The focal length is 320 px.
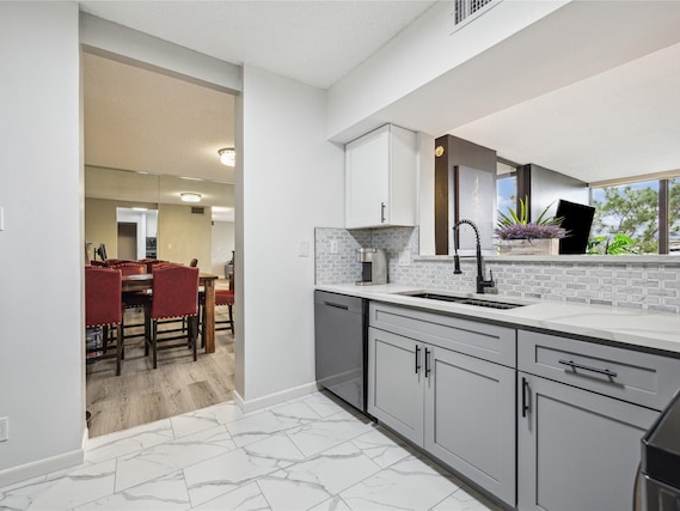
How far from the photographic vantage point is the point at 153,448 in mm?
1787

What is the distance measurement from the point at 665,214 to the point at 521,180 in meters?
1.55

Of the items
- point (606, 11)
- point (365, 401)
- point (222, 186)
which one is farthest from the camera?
point (222, 186)

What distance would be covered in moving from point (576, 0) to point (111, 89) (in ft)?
10.3

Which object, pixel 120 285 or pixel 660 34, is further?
pixel 120 285

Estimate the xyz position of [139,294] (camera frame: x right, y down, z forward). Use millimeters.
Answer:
(-2364, 461, 3568)

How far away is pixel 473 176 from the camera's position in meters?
3.69

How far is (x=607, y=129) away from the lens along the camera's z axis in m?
3.56

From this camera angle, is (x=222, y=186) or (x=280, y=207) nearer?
(x=280, y=207)

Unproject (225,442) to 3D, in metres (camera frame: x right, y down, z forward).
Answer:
(-0.70, 1.13, 1.87)

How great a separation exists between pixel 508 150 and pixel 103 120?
4676 mm

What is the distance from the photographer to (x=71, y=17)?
160 cm

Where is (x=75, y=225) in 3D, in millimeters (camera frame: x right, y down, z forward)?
(-1431, -162, 1624)

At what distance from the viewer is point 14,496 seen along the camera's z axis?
139 cm

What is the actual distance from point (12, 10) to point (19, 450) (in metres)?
2.18

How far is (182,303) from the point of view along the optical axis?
3180 millimetres

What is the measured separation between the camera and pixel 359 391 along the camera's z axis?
212 cm

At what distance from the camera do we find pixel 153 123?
327cm

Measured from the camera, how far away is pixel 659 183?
462 cm

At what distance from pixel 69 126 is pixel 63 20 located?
549 millimetres

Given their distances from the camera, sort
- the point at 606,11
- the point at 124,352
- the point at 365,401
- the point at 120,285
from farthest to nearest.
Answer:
the point at 124,352
the point at 120,285
the point at 365,401
the point at 606,11

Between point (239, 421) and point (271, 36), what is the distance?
2.52 meters

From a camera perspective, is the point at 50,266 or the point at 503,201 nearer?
the point at 50,266
